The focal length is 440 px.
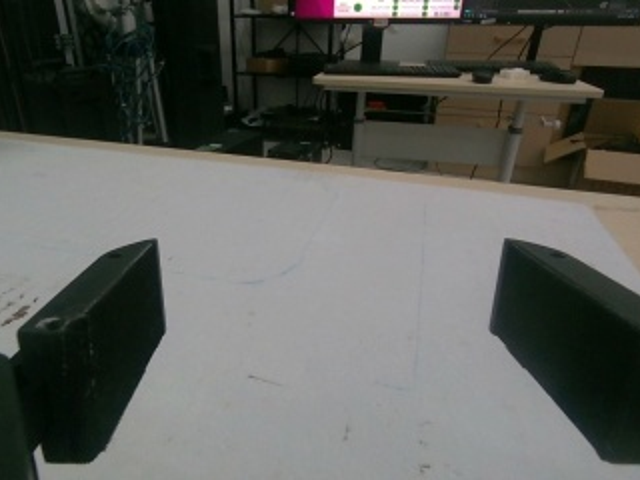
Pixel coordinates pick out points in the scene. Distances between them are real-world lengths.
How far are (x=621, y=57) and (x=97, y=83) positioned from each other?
92.31 inches

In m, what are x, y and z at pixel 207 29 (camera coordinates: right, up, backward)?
(-0.602, 1.125, -2.264)

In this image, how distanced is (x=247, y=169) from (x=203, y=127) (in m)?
2.156

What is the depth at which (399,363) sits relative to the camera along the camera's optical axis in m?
0.192

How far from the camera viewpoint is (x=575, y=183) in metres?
1.963

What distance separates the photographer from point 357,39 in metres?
2.855

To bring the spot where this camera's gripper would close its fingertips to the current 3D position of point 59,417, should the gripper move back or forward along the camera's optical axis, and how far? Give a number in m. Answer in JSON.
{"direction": "back", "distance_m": 0.051}

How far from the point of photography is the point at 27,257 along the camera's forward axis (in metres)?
0.256

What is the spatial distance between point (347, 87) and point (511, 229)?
3.601ft

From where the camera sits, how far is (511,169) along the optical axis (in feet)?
5.490

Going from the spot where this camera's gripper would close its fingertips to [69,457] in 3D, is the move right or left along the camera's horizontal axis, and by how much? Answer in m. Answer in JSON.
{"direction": "left", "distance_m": 0.039}

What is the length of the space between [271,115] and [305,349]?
2995mm

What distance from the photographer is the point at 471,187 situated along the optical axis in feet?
1.343

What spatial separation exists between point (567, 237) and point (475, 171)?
182.7cm

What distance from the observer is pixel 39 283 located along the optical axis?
23.0 cm

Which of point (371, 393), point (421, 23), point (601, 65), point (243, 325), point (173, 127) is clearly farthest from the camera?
point (173, 127)

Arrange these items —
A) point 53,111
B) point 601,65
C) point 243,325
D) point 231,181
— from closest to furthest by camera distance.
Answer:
point 243,325 → point 231,181 → point 53,111 → point 601,65

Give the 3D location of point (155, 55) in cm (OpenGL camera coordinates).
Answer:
(-87.1, 97.8, -222.5)

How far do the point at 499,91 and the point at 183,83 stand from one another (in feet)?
5.522

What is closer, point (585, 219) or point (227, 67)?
point (585, 219)

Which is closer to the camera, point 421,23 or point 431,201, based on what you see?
point 431,201

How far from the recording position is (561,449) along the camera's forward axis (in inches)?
6.24

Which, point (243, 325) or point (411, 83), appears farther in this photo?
point (411, 83)

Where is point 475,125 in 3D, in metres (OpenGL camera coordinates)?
(0.803, 0.600, -2.323)

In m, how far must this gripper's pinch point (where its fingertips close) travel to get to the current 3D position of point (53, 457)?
0.070

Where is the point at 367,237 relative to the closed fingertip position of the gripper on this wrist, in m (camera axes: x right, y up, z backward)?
(0.031, 0.008, -0.187)

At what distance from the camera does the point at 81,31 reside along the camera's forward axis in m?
2.293
